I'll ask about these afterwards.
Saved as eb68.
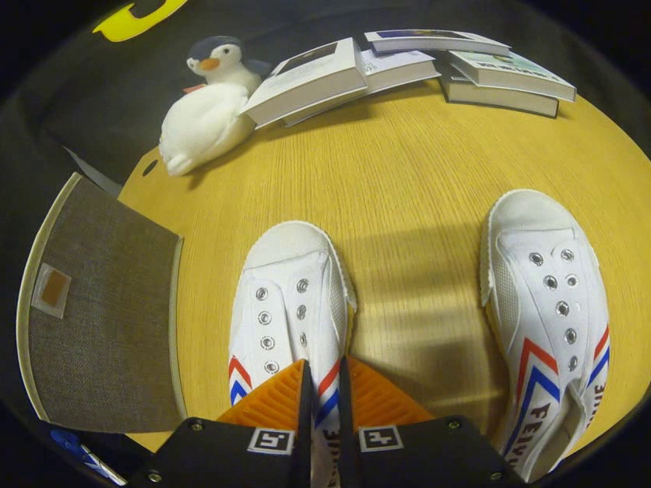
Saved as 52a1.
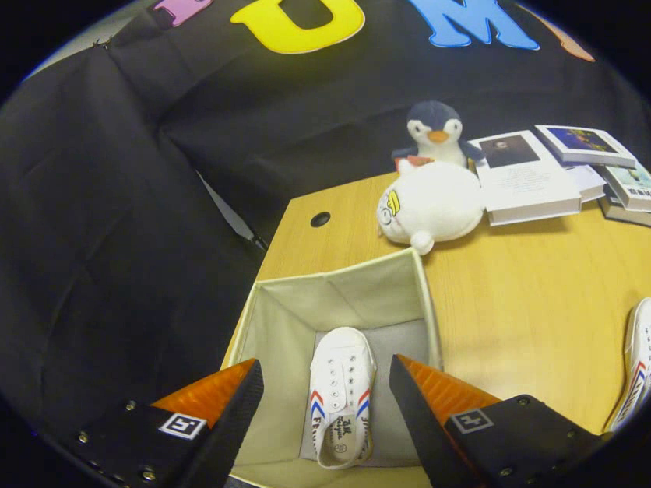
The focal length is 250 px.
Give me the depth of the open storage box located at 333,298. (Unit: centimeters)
30 cm
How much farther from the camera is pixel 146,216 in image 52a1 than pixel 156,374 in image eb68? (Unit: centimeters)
46 cm
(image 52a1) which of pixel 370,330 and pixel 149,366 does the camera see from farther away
pixel 149,366
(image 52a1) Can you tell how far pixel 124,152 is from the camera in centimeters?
58 cm
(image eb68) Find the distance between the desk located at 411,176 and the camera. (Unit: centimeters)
22 cm
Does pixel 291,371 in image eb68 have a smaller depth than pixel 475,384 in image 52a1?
yes
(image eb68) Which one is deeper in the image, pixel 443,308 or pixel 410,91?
pixel 410,91
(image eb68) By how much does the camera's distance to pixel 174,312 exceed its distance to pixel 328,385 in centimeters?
13 cm
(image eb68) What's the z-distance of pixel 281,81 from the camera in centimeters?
30 cm
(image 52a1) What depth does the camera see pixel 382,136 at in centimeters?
67 cm
